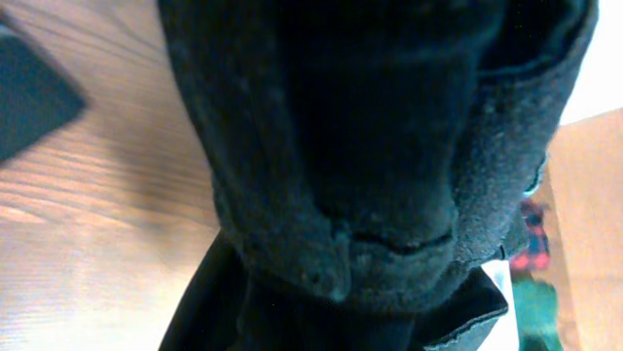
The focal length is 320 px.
<question>Work out how far point (81, 42) is from the camera's viewpoint. Reply in plain English.</question>
<answer>Around 348 mm.</answer>
<question>How far into the scene is point (170, 298), counting from the camera? Reply in plain English.</question>
<answer>Estimated at 343 mm.</answer>
<question>Is it more than 200 mm from the camera to point (146, 168)? (yes/no)</question>
<answer>yes</answer>
